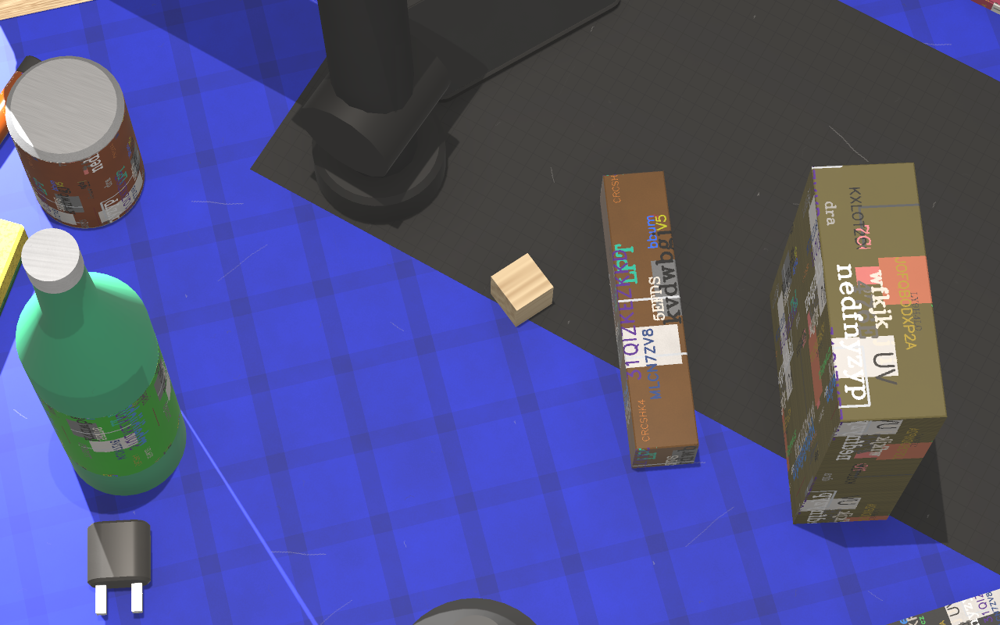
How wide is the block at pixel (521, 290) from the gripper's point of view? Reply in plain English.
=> The width of the block at pixel (521, 290) is 3 cm.
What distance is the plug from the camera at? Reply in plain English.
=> The picture puts the plug at a depth of 145 cm.
